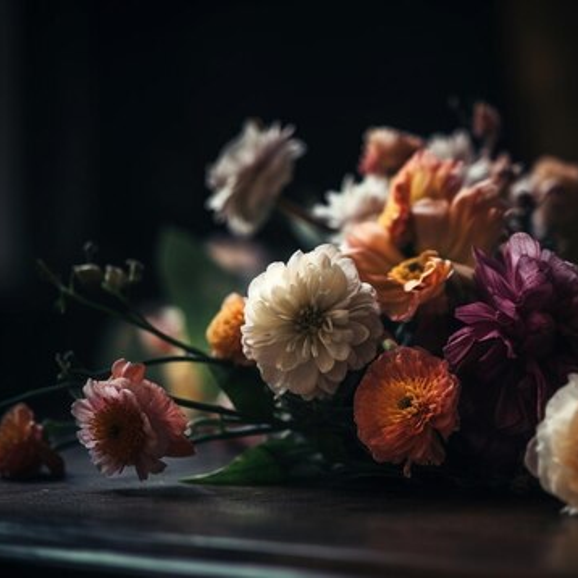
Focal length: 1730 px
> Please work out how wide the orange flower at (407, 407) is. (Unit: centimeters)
6.5 cm
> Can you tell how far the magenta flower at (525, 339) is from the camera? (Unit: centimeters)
The magenta flower at (525, 339) sits about 86.5 cm away.
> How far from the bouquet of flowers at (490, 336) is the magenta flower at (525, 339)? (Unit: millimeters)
It's about 18 mm.
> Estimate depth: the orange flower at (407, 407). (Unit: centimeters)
Roughly 87.6 cm from the viewpoint.
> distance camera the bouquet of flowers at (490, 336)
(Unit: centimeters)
Maybe 86.4 cm.
